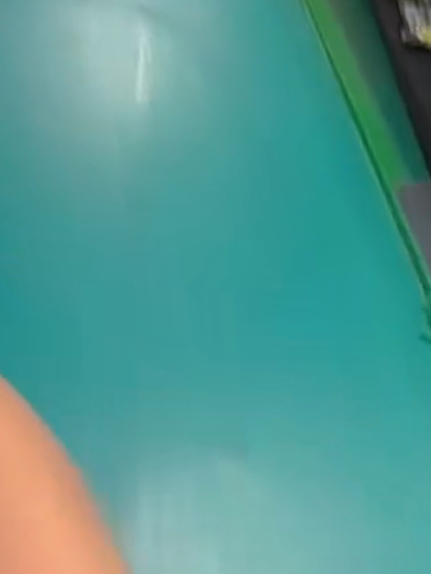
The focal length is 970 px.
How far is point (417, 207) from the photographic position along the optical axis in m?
0.662

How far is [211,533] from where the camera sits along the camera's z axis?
1.024m

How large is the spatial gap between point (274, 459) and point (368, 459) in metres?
0.101

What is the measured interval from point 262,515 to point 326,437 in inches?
4.10

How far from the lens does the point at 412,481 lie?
944 millimetres

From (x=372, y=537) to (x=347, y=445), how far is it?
89 millimetres

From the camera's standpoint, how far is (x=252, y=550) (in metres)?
1.007

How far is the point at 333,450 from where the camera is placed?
0.979 meters

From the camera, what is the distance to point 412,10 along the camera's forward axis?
2.614 ft

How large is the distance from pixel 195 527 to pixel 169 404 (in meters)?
0.126

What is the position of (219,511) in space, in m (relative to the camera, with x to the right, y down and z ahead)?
(0.006, 0.226, 1.023)

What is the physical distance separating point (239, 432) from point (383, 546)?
0.602 feet

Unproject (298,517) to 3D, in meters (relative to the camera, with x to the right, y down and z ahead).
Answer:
(0.084, 0.227, 0.996)

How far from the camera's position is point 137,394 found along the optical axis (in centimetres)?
106.9

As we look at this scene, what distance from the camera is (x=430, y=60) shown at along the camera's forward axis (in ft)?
2.485

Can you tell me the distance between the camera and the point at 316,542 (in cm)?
98.4

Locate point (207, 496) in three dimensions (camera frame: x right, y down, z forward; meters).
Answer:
(-0.006, 0.213, 1.033)
